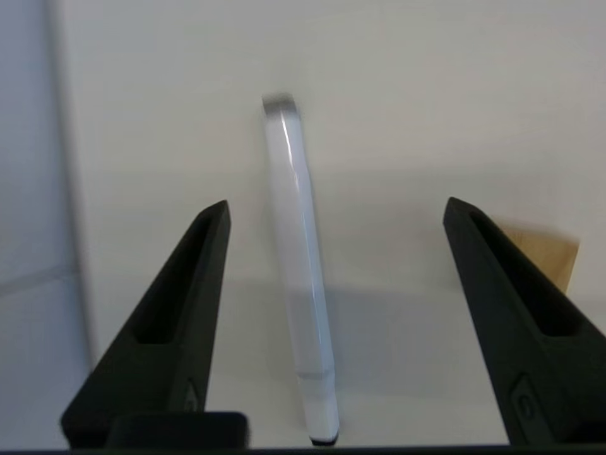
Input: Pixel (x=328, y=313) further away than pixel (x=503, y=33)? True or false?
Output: true
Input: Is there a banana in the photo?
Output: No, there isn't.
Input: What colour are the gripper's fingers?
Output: Black
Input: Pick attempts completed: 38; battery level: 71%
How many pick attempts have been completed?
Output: 38 attempts
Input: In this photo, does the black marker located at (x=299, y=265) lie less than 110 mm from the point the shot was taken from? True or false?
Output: false
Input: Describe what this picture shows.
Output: A slim white marker-like object with dark ends lies on a pale surface between two black gripper fingers, with a tan block partly hidden behind the right finger.
